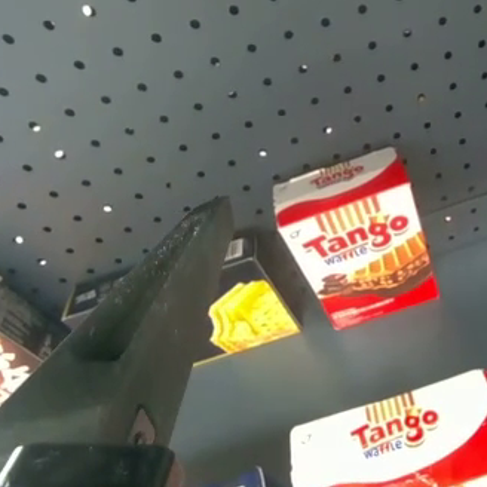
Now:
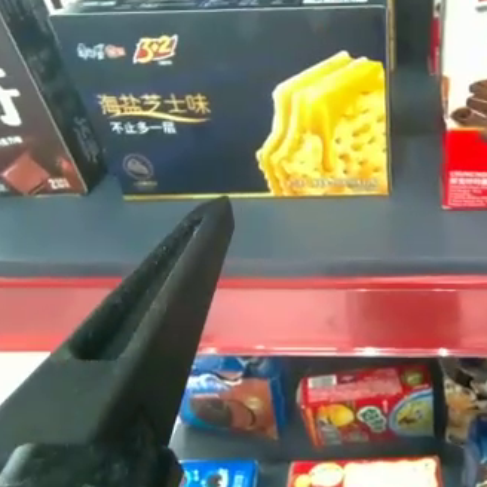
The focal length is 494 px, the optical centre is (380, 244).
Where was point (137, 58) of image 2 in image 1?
out of view
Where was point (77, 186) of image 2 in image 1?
out of view
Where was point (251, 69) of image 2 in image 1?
out of view
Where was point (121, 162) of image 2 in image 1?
out of view
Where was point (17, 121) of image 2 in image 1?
out of view
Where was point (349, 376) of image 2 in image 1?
out of view
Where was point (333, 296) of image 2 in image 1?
out of view
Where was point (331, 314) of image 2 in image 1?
out of view
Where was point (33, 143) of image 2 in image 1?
out of view
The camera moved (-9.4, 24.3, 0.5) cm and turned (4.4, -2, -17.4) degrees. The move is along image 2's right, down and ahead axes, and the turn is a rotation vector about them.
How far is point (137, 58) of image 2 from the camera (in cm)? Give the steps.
Match in image 1: out of view, so can't triangulate
Depth by eye ~ 24.1 cm
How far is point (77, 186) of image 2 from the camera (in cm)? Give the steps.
Match in image 1: out of view, so can't triangulate
Depth by eye ~ 29.5 cm
